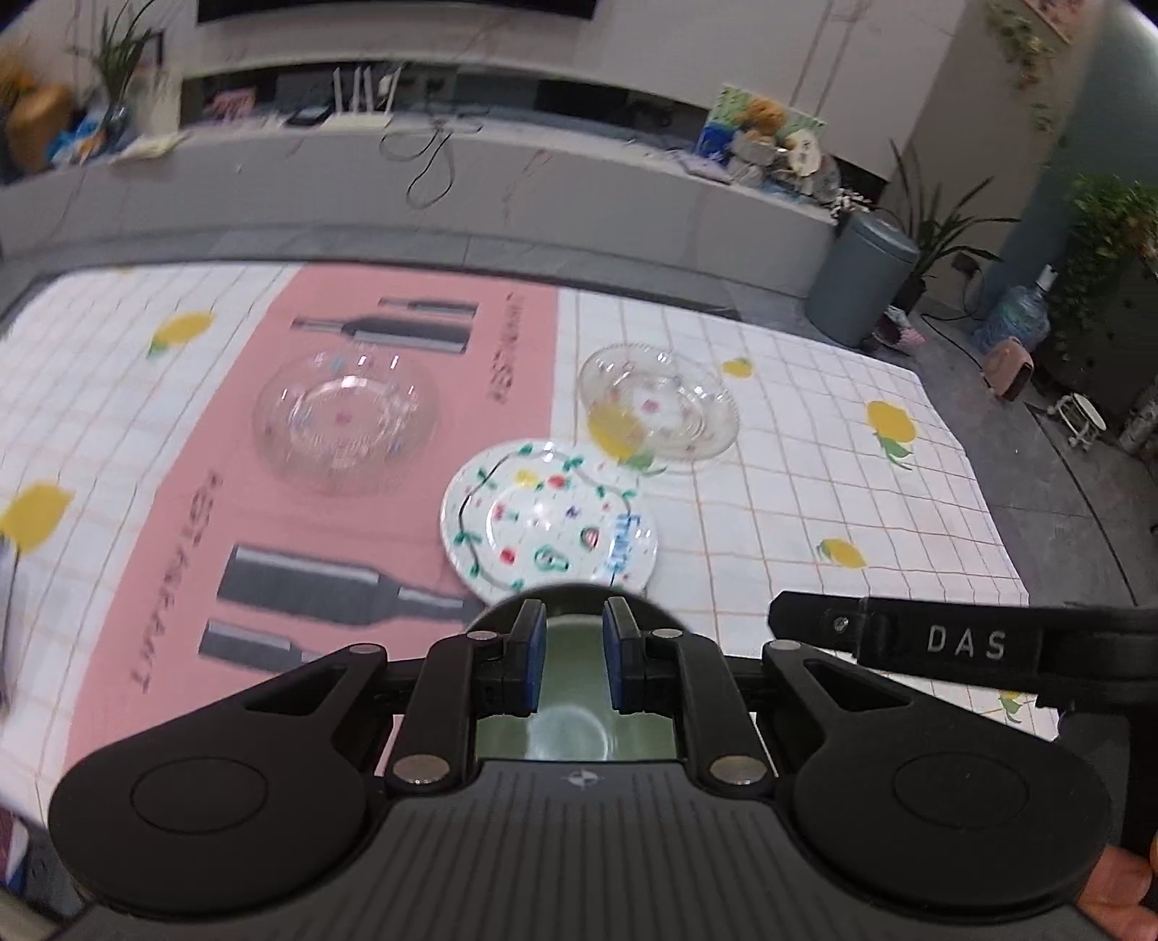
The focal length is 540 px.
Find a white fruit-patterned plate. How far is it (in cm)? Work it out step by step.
Position in the image: (547, 525)
Edge pixels: (440, 527), (651, 510)
Apparent size = sqrt((651 - 440)^2 + (527 - 510)^2) = 212 px
Physical size ≈ 15.2 cm
Depth = focal length * physical size / apparent size = 540 * 15.2 / 212 = 38.7 cm
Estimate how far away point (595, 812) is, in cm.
5.2
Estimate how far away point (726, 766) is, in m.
0.060
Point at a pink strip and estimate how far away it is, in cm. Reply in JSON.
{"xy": [362, 525], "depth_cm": 34.4}
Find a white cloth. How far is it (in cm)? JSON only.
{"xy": [796, 470], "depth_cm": 47.7}
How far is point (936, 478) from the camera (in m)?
0.532
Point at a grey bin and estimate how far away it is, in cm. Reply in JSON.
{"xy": [862, 287], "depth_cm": 141.1}
